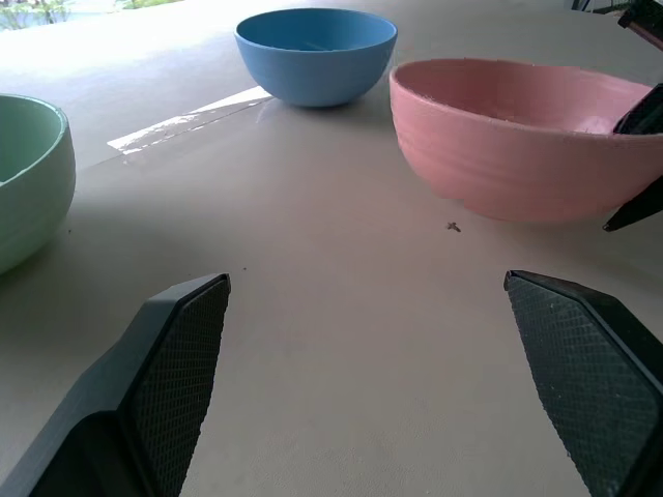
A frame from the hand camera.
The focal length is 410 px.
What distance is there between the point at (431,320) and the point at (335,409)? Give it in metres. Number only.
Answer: 0.060
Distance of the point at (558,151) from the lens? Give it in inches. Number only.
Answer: 6.0
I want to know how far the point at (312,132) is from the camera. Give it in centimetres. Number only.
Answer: 32.2
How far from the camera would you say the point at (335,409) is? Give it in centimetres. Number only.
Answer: 15.2
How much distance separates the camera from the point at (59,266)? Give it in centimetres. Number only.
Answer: 20.7
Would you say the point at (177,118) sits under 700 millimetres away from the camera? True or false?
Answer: true
